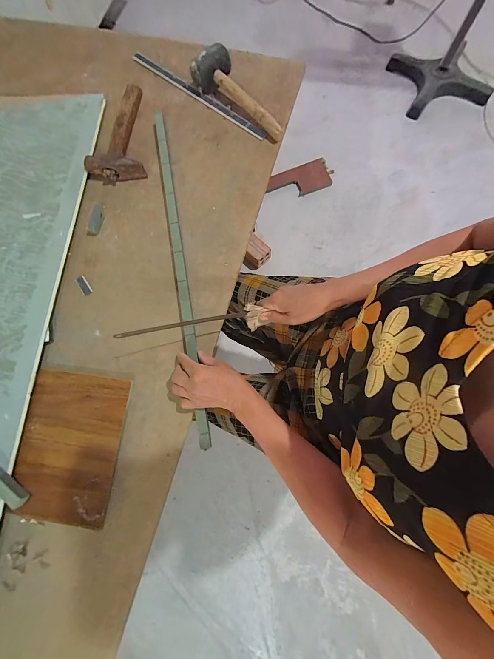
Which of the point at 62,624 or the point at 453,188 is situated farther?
the point at 453,188

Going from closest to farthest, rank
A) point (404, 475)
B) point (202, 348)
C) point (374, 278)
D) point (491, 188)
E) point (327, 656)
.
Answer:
point (404, 475) < point (374, 278) < point (202, 348) < point (327, 656) < point (491, 188)

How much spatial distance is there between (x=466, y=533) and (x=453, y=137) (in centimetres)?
152.8

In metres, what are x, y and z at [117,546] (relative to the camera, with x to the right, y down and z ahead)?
(-0.201, 0.338, 0.395)

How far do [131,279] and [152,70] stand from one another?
524mm

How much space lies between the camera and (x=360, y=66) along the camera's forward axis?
1.270 meters

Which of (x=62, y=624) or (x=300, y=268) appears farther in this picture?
(x=300, y=268)

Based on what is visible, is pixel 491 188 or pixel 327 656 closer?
pixel 327 656

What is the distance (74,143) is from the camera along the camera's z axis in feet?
1.775

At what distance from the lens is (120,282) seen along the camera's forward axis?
0.496m

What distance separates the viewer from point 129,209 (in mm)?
531

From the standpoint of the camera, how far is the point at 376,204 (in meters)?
1.117

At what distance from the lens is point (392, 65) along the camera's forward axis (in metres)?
1.172

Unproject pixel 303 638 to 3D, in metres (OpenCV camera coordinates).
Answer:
(0.176, 0.959, 0.789)

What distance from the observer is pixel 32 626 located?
1.230 ft

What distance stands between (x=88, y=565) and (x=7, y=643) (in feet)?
0.463

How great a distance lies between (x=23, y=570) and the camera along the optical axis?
1.275 ft

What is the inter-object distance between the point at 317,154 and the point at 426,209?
1.753 ft

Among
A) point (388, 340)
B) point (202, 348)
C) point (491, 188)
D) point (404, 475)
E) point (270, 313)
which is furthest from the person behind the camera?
point (491, 188)

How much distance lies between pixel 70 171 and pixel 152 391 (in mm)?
485

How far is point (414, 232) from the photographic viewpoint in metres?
1.050

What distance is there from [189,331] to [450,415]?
378mm

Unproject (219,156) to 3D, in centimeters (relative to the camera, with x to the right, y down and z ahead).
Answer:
(-6.0, -37.3, 54.7)
